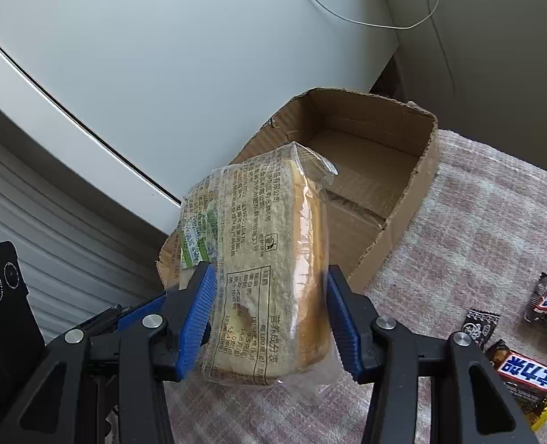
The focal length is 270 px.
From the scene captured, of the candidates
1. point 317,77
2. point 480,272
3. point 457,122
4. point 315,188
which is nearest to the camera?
point 315,188

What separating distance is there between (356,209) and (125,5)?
310 millimetres

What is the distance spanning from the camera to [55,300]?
1.142 feet

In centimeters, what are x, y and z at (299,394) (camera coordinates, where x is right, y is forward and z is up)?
(2.2, 19.3, -14.5)

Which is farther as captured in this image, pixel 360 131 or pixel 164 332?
pixel 360 131

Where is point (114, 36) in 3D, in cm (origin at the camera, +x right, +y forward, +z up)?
(-15.5, 18.3, 17.8)

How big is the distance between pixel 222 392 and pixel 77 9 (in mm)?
397

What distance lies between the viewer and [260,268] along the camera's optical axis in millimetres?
107

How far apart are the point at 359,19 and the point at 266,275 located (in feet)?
1.74

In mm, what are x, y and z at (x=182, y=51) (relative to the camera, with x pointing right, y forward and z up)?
(-98, 239, 185)

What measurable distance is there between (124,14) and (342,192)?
0.951ft

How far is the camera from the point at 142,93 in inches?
9.14

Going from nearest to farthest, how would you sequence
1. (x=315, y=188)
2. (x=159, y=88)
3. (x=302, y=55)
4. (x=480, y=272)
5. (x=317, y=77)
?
1. (x=315, y=188)
2. (x=480, y=272)
3. (x=159, y=88)
4. (x=302, y=55)
5. (x=317, y=77)

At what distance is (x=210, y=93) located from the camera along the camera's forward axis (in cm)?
28.5

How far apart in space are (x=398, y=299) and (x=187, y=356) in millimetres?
179

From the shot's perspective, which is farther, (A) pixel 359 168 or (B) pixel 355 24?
(B) pixel 355 24

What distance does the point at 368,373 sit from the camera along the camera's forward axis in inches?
2.48

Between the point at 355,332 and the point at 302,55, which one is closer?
the point at 355,332

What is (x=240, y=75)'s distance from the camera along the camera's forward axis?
30.1 cm

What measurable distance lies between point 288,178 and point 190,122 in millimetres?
224

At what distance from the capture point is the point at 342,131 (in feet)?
0.98

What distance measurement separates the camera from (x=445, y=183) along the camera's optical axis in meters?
0.21

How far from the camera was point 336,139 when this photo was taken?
300mm
